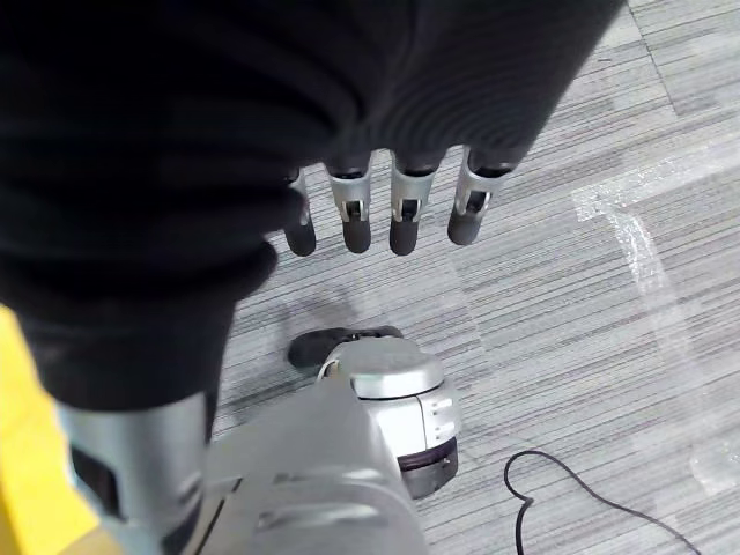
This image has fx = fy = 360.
Which is closer to where the photo was taken from, pixel <161, 500> or pixel <239, 368>?
1) pixel <161, 500>
2) pixel <239, 368>
1)

What is the depth value of pixel <328, 278>?
1) 59.7 cm
2) 32.2 cm
1)

Find the distance between pixel <538, 535> and the camera.
1) 90.0 cm
2) 56.1 cm
3) 34.9 cm
2)

the depth at pixel <718, 155>?
1) 10.7 cm
2) 33.2 cm
3) 58.6 cm
4) 18.8 cm
3)

Distance of pixel <466, 42> from the lens?
1) 21.6 cm
2) 6.2 cm
3) 3.4 cm
4) 11.6 cm
2)

Taking 7 cm as the threshold, is pixel <533, 126> beyond it from the camera?
1) No
2) Yes
2)

For the log: distance between pixel <328, 278> and pixel <718, 155>?
1) 32.0 cm
2) 66.1 cm
2)

Checking: how far is pixel <533, 126> from pixel <466, 42>?
1) 9.4 cm
2) 1.1 cm
3) 2.2 cm
4) 4.6 cm
4)

